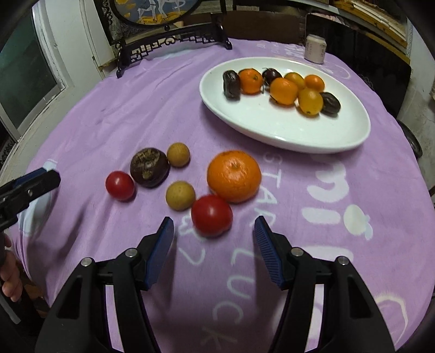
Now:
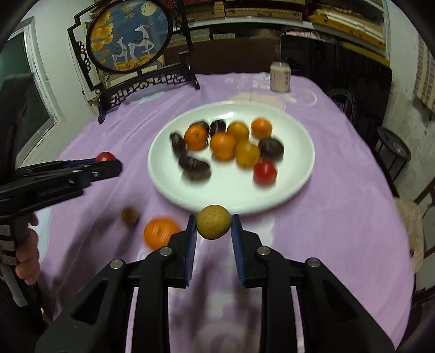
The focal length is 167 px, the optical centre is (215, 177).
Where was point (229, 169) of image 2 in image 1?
[291, 113]
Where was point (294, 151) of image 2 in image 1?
[349, 110]
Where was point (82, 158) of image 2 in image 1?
[99, 107]
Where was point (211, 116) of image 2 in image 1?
[260, 66]
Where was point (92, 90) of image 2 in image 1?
[111, 44]
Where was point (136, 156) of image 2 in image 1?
[174, 98]
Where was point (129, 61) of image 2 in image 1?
[157, 16]
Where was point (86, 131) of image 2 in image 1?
[102, 85]
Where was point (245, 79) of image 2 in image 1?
[278, 47]
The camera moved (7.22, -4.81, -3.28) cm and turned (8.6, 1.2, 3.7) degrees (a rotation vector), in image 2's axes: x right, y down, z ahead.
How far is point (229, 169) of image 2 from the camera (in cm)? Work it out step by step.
In image 1: (291, 113)
Lens distortion: too large to triangulate
Estimated depth ≈ 24.3 cm
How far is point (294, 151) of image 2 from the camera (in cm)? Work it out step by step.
In image 1: (349, 110)
Lens distortion: too large to triangulate
Estimated depth ≈ 23.7 cm
